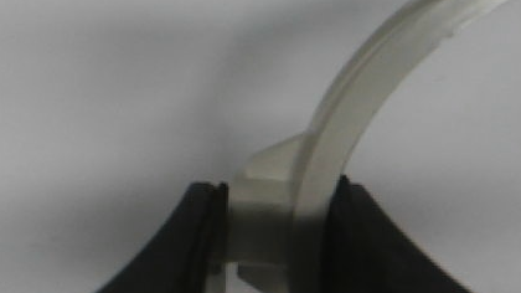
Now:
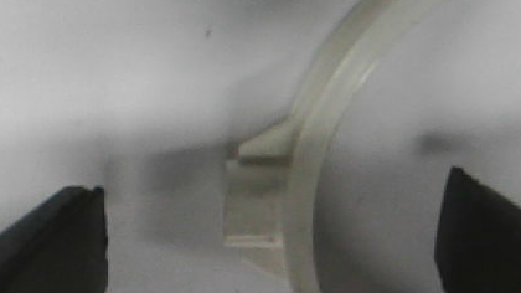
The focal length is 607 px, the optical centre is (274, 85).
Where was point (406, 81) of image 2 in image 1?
out of view
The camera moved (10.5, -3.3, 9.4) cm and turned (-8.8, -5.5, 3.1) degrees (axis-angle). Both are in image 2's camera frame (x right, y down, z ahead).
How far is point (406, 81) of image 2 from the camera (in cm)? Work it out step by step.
In image 1: out of view, so can't triangulate
Estimated depth: about 13.8 cm
